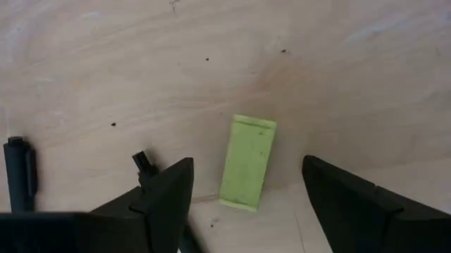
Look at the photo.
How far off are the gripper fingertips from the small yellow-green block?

0.002 meters

